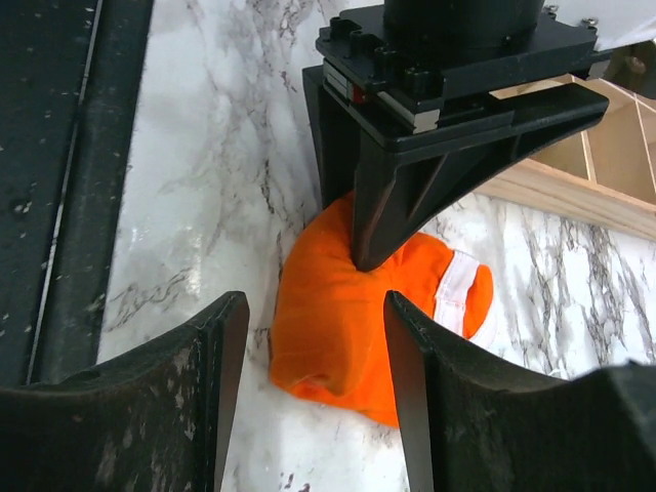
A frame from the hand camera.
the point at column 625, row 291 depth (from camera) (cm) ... 38.8
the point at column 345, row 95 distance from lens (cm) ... 14.9
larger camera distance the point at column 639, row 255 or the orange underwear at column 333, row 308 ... point at column 639, row 255
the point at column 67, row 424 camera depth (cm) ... 4.9
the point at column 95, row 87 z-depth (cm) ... 18.9
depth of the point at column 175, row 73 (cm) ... 20.4
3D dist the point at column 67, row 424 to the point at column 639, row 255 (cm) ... 51.5
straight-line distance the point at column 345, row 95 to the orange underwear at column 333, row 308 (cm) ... 8.7
